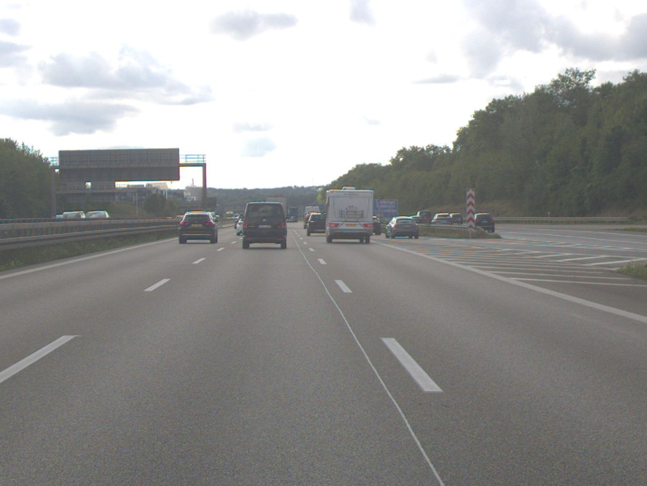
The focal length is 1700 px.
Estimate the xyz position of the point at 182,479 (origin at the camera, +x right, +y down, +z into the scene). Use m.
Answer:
(-0.80, 1.33, 9.68)

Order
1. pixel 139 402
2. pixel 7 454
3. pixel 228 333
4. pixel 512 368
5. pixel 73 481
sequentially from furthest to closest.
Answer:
pixel 228 333 > pixel 512 368 > pixel 139 402 > pixel 7 454 > pixel 73 481

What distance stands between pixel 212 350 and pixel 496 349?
10.5 ft

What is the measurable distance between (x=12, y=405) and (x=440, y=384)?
389 centimetres

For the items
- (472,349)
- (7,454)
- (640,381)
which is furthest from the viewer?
(472,349)

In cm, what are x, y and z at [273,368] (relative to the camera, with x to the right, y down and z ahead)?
(-49, 121, 1660)

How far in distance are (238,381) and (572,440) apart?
14.9 feet

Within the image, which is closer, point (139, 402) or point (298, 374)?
point (139, 402)

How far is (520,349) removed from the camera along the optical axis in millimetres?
19183

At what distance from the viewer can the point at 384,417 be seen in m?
12.6

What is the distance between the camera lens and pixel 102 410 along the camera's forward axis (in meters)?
13.0

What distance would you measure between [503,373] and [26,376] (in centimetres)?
448

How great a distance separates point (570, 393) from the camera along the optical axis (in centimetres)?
1455

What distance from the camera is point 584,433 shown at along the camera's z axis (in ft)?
38.6

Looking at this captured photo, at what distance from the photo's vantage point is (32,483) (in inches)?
378

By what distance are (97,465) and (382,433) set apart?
8.01 ft

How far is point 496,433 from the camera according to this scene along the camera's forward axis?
11.8m

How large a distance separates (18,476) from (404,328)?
42.1 feet

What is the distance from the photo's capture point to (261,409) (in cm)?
1318

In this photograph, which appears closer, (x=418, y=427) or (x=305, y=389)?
(x=418, y=427)

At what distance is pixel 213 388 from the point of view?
14690 mm

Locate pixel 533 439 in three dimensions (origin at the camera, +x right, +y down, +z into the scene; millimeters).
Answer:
(1418, 1317, 11555)
